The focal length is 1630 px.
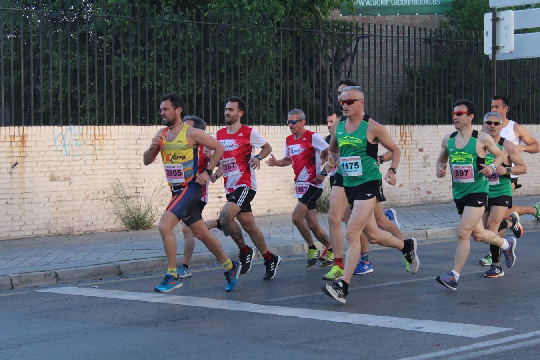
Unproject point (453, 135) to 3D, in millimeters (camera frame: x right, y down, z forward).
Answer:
(1969, -474, 17453)

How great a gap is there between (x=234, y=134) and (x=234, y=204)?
2.86 ft

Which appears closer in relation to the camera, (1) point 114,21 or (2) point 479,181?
(2) point 479,181

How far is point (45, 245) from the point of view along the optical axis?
2330cm

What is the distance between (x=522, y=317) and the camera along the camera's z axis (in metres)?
13.4

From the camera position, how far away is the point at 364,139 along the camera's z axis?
15742mm

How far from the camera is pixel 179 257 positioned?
70.1 ft

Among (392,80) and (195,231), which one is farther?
(392,80)

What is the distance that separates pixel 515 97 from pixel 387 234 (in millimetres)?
23328

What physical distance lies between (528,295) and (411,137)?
776 inches

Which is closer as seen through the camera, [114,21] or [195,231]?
[195,231]

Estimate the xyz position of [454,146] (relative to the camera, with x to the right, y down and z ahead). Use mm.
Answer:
(1951, -354, 17250)

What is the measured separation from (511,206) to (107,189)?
8583 millimetres

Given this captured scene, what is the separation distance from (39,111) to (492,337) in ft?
46.9

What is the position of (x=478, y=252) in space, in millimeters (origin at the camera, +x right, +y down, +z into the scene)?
(2858, 997, 22359)

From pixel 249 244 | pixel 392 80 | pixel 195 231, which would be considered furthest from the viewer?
pixel 392 80

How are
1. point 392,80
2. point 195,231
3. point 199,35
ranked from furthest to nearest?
1. point 392,80
2. point 199,35
3. point 195,231

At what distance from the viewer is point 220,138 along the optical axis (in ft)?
60.2

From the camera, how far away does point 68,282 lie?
1873 centimetres

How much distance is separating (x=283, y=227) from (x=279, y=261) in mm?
8689

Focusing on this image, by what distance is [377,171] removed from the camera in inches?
626

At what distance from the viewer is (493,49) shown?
31.8m

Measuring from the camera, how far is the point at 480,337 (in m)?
11.8
